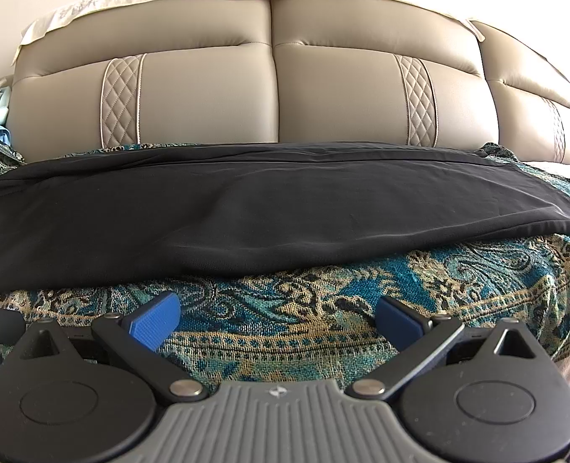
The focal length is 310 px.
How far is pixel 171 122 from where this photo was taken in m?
0.571

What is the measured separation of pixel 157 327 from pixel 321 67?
2.191ft

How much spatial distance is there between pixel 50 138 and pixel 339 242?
67.1cm

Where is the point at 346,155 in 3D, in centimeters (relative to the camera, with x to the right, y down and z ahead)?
(7.1, -8.7, 35.2)

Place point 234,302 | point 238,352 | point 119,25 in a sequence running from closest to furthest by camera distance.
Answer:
1. point 238,352
2. point 234,302
3. point 119,25

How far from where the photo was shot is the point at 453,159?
38.3 cm

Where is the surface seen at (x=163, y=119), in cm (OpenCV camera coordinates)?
(-24.3, -22.3, 56.5)

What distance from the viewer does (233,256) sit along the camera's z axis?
17.2 centimetres

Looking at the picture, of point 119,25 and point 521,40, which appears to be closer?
point 119,25

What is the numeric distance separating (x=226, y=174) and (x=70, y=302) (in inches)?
6.98

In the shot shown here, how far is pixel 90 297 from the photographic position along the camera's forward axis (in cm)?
14.6

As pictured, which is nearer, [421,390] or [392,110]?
[421,390]

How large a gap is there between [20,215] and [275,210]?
0.759 feet

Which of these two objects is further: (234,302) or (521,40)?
(521,40)

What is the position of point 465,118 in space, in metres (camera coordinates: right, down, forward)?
(0.474, -0.292, 0.686)

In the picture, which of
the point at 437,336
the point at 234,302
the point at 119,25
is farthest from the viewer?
the point at 119,25

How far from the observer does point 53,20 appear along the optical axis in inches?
19.36

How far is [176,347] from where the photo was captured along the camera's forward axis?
0.434ft

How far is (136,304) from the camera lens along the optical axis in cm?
14.7

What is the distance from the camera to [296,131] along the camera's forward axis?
64.1 centimetres

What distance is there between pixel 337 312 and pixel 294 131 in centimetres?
54.6

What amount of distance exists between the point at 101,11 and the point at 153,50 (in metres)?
0.198

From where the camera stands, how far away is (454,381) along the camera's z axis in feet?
0.179
